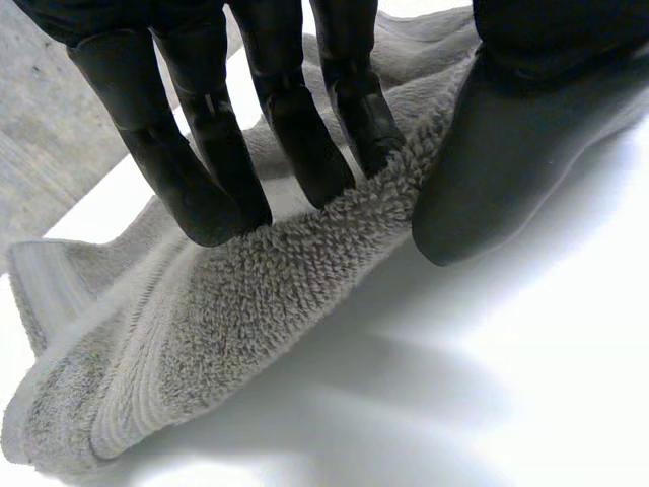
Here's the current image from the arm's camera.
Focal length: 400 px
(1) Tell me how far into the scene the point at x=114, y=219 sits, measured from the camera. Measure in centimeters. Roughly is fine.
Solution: Around 47cm.
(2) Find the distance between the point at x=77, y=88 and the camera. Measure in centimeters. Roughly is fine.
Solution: Roughly 56cm from the viewpoint.
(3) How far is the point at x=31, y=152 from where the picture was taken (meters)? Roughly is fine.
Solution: About 0.52m.
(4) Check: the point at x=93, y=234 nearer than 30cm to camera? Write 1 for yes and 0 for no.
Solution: 0
